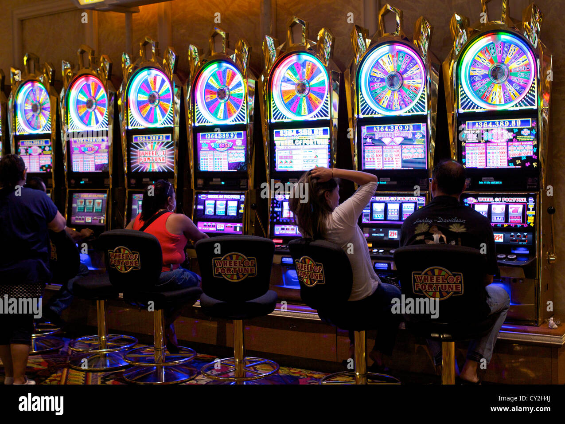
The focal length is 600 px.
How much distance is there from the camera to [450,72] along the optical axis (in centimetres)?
407

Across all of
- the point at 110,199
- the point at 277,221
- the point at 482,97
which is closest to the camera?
the point at 482,97

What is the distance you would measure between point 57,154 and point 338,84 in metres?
3.45

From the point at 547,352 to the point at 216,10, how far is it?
4230 millimetres

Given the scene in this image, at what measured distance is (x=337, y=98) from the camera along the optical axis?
14.6 feet

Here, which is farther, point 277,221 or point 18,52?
point 18,52

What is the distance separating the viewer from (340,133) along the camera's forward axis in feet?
15.5

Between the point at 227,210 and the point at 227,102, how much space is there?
0.90 meters

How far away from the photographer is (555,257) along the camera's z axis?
3.85 meters

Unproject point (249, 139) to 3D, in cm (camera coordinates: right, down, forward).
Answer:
(-27, -59, 486)

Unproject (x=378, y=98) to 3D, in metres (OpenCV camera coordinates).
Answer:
(0.69, -0.82, 4.30)

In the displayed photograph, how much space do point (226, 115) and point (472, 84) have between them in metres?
1.99

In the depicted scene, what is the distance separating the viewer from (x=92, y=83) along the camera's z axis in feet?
19.4

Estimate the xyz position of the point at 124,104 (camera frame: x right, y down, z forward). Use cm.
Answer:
(-148, -101, 561)

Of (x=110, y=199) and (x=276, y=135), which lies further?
(x=110, y=199)

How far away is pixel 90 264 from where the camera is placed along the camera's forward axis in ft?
19.1

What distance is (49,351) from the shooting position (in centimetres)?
524

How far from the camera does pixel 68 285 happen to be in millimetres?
5342

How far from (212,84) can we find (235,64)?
29 centimetres

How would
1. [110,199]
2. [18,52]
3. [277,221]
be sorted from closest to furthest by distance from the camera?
[277,221]
[110,199]
[18,52]

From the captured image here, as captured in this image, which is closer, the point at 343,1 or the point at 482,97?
the point at 482,97

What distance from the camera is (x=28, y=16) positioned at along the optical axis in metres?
7.11

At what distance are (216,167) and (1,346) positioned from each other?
2116 mm
